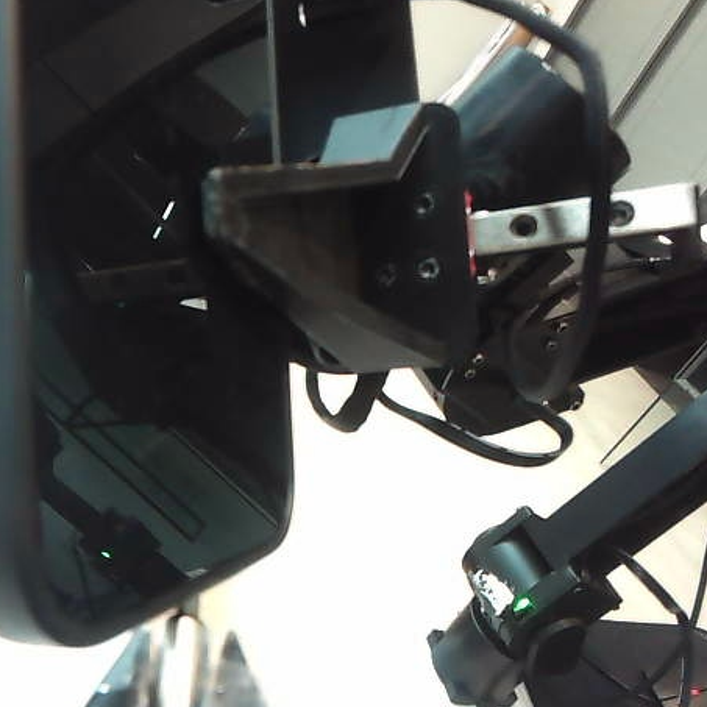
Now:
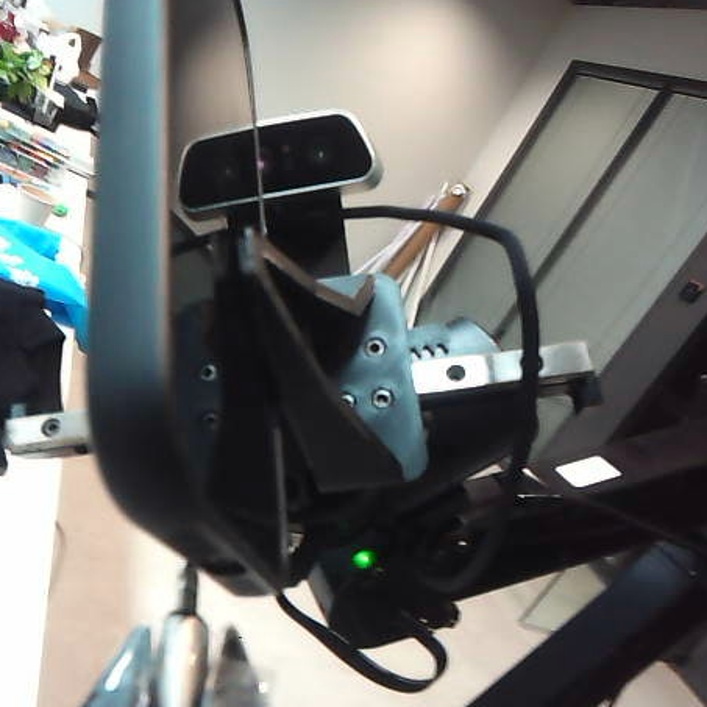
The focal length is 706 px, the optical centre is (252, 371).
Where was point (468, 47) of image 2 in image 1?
out of view
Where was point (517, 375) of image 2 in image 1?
moved
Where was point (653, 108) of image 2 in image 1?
out of view
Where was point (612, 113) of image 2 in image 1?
out of view
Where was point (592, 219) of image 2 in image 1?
[689, 30]
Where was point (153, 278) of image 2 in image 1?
moved
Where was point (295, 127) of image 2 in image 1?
moved
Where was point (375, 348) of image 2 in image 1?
moved
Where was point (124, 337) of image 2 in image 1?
moved
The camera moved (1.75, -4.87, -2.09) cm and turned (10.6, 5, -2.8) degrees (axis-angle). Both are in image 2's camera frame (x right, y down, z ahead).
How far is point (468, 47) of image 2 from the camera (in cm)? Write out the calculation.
In image 1: out of view, so can't triangulate
Estimated depth ≈ 409.6 cm
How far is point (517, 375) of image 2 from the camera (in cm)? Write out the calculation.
In image 1: it moved, so can't triangulate
Estimated depth ≈ 19.2 cm
